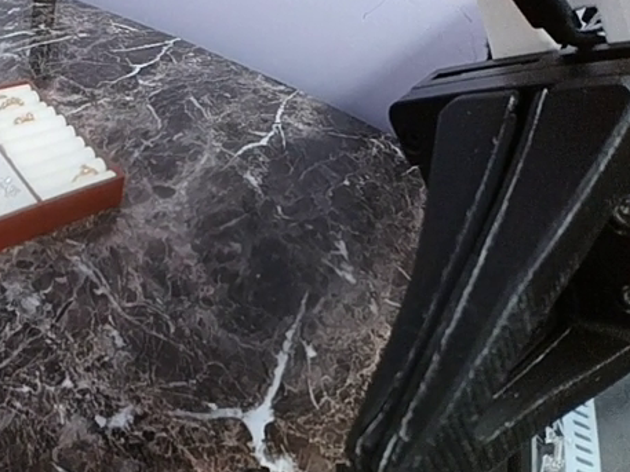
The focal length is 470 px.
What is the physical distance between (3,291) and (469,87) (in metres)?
0.238

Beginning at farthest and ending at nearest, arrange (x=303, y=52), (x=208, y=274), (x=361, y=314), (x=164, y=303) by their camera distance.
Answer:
(x=303, y=52) > (x=361, y=314) > (x=208, y=274) > (x=164, y=303)

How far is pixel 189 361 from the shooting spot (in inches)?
9.10

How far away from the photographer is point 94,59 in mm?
437

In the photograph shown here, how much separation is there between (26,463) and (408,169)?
438 millimetres

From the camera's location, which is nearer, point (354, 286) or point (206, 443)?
point (206, 443)

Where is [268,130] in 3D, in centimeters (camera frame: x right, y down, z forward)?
(-4.5, -10.2, 44.8)

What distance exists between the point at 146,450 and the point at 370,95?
1.740 ft

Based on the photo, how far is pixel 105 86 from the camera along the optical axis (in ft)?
1.331

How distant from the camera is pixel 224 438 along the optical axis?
206mm

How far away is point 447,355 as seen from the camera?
0.224ft

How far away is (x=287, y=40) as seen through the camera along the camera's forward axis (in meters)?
0.602

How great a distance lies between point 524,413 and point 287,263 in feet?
0.814

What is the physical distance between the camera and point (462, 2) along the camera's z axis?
51.3 cm

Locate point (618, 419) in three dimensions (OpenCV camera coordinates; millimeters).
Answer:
(249, 148, 312)

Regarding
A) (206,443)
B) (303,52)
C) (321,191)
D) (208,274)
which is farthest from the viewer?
(303,52)

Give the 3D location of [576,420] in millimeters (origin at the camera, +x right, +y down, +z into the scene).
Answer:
(194, 135, 295)

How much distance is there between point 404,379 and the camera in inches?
2.81

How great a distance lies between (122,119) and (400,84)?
365mm

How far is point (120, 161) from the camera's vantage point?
0.330m

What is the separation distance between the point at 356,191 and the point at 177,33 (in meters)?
0.416

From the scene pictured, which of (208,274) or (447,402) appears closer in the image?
(447,402)

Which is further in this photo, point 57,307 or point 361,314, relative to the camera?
point 361,314
